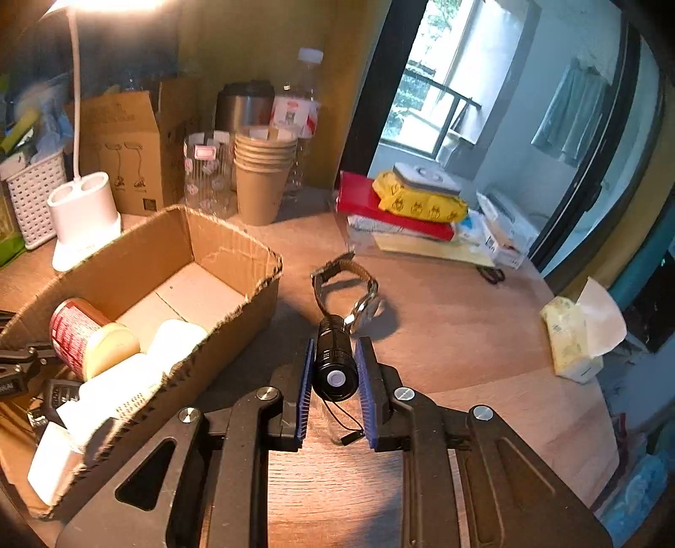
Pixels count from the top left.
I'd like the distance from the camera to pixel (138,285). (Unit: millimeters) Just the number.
191

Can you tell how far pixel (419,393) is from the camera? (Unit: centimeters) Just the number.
7.9

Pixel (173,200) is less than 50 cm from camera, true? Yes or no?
Yes.

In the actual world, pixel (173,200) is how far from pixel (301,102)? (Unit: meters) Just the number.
0.214

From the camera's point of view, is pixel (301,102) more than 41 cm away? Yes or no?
No.

